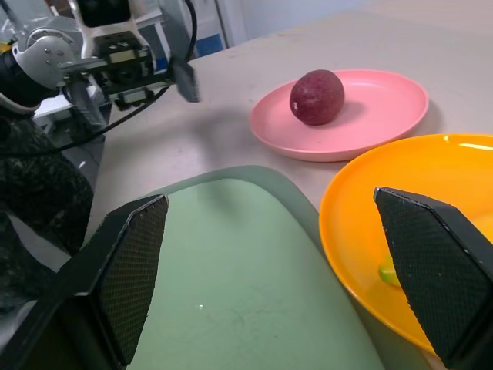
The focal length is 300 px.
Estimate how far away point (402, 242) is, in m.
0.086
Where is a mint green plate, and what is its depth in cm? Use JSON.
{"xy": [249, 297], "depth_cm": 20.4}
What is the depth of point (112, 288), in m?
0.062
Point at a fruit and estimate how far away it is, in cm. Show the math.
Location: (317, 95)
Endpoints: (317, 70), (317, 125)
Size in pixels = 125 - 70 = 55 px
Actual size ≈ 6.1 cm
Distance = focal length × actual size / size in pixels = 300 × 6.1 / 55 = 33.3 cm
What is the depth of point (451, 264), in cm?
6.6
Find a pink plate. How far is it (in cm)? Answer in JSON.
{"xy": [386, 103], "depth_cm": 35.2}
